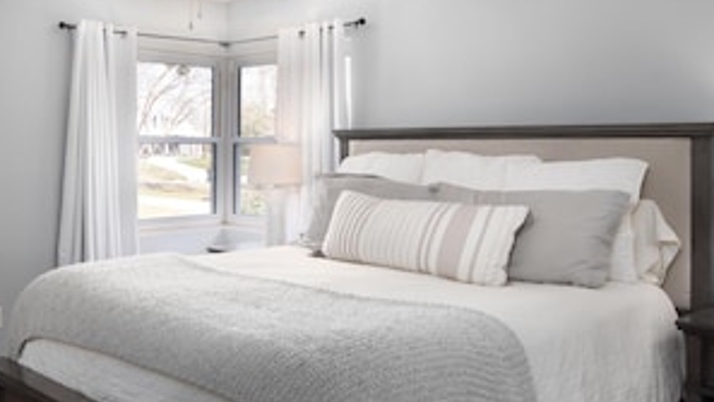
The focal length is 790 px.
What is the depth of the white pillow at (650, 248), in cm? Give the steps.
Edges: (647, 199), (647, 282)
True size ≈ 32.3 cm
Size in the image = 282 - 199 = 83 px
Distance = focal length × true size / size in the image = 790 × 32.3 / 83 = 307.4 cm
